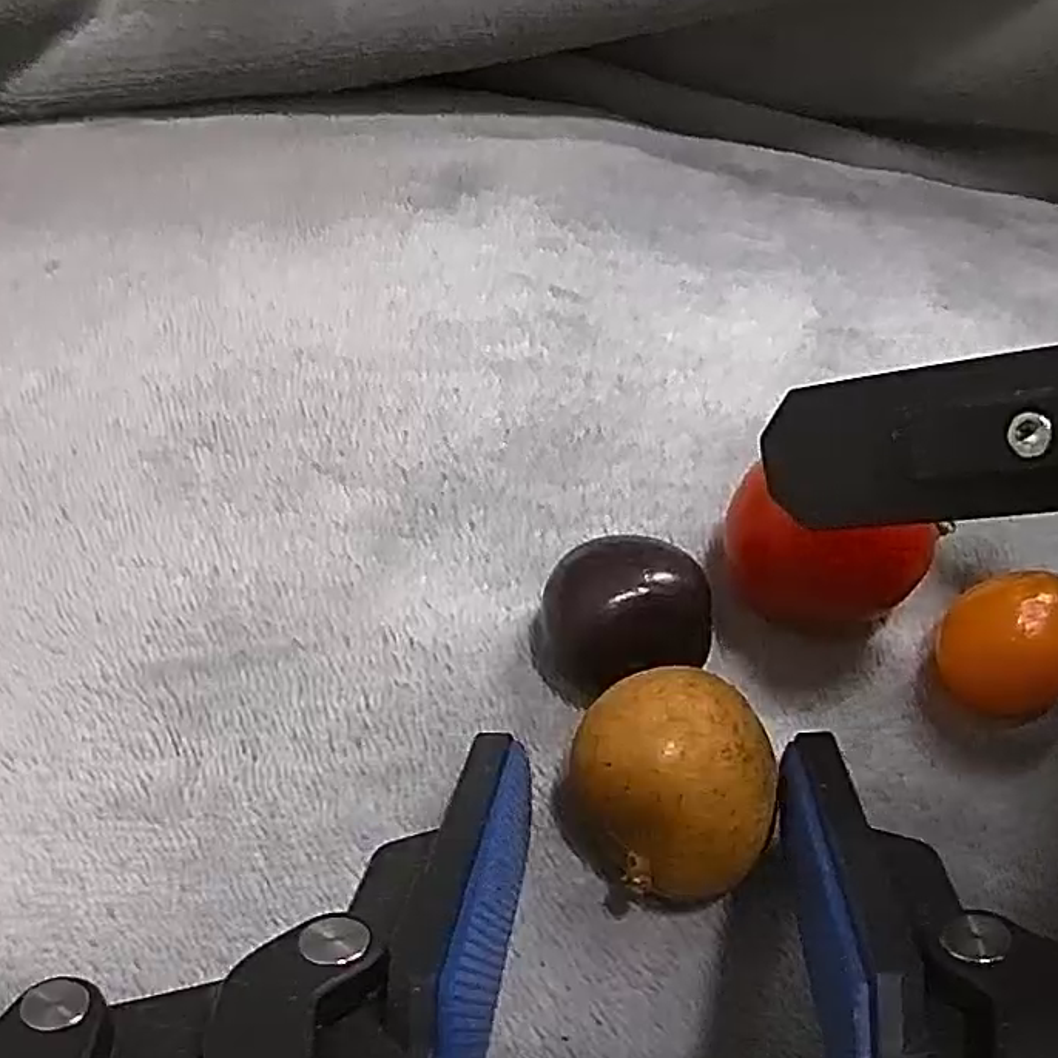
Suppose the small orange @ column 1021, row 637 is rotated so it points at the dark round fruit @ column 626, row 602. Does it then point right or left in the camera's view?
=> left
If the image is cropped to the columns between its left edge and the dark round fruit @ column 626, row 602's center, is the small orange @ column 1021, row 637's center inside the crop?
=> no
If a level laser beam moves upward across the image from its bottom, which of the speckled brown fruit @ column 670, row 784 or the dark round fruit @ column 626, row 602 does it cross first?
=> the speckled brown fruit
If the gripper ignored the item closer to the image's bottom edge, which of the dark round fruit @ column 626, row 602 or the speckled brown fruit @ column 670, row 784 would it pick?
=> the dark round fruit
